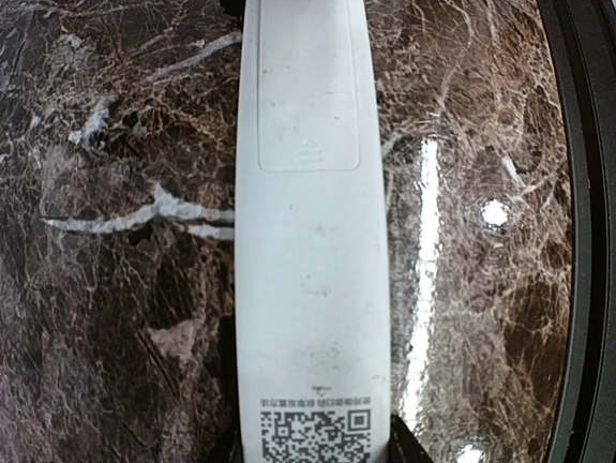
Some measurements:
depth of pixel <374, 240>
8.2 cm
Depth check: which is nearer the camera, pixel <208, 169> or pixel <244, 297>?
pixel <244, 297>
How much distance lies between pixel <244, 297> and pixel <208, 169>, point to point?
4.5 cm
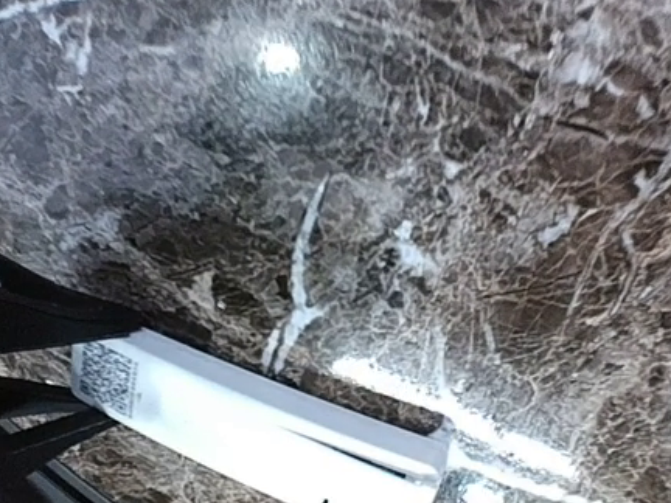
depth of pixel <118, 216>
20.4 cm
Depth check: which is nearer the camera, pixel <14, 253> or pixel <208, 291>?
pixel <208, 291>
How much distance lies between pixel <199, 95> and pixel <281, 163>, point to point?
4.3 cm
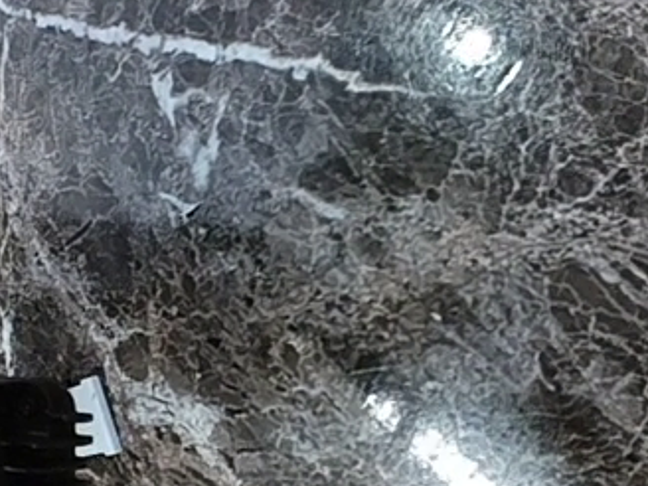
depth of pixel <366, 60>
16.5 cm
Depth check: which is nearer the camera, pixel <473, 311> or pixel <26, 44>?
pixel <473, 311>
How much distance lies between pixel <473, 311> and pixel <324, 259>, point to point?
4.1 cm
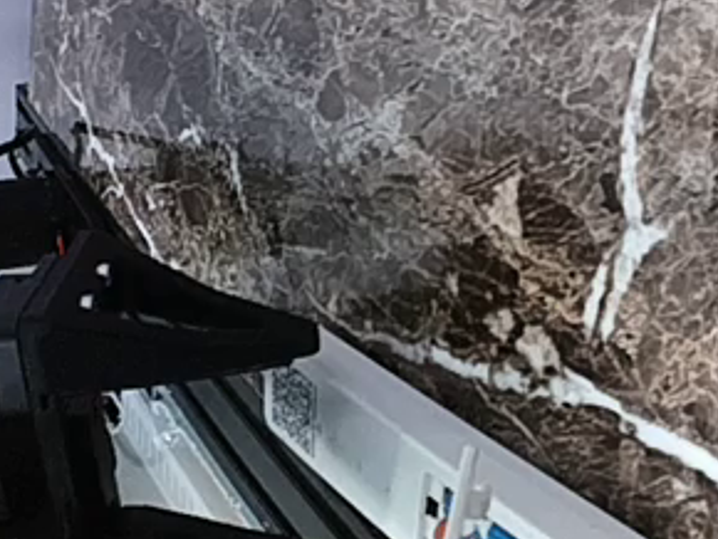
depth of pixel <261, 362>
22.6 cm
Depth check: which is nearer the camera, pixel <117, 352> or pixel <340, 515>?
pixel <117, 352>
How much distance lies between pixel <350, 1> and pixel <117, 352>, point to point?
12.4 cm
